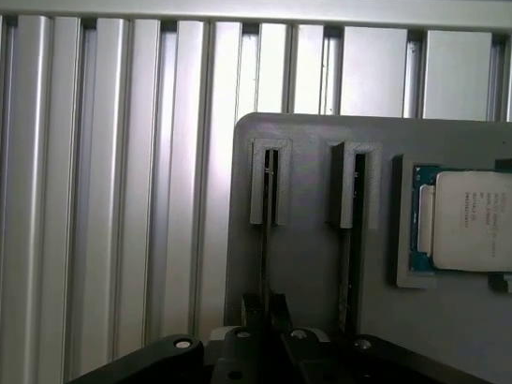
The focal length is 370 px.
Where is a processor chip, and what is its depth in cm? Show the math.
Pixel: (478, 220)
Opposite edges: (474, 270), (481, 171)
Size in the image = √((481 - 474)² + (270 - 171)²) = 99 px
Actual size ≈ 4.2 cm
Distance = focal length · actual size / size in the image = 370 · 4.2 / 99 = 15.7 cm
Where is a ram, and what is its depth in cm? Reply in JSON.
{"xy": [266, 238], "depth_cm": 15.4}
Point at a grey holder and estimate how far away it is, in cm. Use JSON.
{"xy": [308, 276], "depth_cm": 17.1}
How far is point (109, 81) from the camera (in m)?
0.182
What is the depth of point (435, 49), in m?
0.175
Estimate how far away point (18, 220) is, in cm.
18.4
